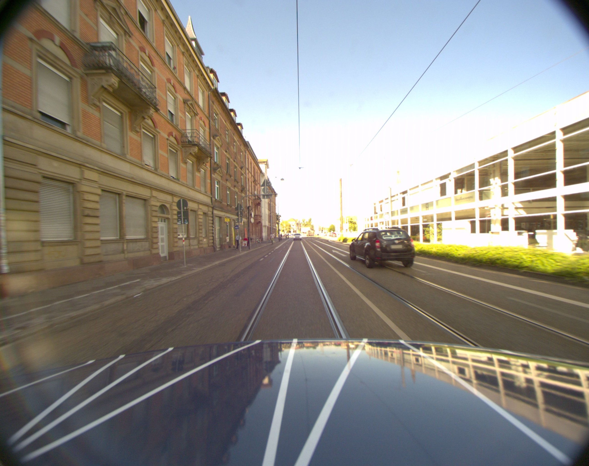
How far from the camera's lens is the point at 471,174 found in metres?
17.4

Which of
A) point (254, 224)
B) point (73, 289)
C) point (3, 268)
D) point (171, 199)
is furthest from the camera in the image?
point (254, 224)

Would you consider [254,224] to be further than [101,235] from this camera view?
Yes

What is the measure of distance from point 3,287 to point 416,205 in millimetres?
25858

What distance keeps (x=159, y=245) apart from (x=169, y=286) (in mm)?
5731

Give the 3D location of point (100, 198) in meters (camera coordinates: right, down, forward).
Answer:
(-7.78, -1.44, 8.23)

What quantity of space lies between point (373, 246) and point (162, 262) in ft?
37.7

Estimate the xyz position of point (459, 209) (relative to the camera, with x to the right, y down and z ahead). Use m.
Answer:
(12.40, -1.96, 15.67)

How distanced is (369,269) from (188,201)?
12407 millimetres

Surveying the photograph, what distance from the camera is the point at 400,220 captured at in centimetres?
2488

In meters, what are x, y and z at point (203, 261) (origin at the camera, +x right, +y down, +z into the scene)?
(-5.89, 1.66, 13.15)

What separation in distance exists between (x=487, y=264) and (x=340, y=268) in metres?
5.69

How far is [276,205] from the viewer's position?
71513mm

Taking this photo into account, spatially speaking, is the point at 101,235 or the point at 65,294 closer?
the point at 65,294

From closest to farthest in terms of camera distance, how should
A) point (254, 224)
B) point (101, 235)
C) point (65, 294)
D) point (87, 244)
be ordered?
1. point (65, 294)
2. point (87, 244)
3. point (101, 235)
4. point (254, 224)

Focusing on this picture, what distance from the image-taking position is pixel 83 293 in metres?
6.25

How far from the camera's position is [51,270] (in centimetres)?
637

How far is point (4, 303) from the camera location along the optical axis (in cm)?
516

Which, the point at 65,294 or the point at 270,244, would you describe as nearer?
the point at 65,294

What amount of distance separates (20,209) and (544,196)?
66.9 ft

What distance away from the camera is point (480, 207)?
47.8ft

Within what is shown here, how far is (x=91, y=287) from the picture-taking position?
690 centimetres

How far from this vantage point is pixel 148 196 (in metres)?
10.5
